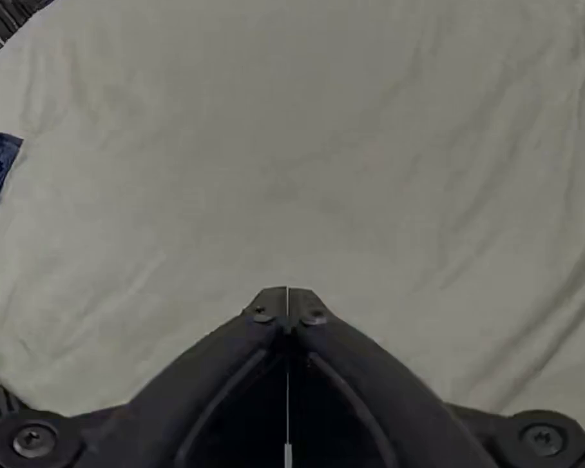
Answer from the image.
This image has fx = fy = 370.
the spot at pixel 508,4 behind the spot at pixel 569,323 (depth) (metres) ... 0.081
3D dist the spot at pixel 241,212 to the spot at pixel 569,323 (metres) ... 0.188
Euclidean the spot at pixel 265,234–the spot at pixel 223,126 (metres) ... 0.105
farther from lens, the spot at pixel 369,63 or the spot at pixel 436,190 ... spot at pixel 369,63
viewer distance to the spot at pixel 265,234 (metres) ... 0.213
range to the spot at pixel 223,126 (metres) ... 0.268
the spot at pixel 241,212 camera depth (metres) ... 0.226
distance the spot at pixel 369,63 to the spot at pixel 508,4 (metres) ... 0.127
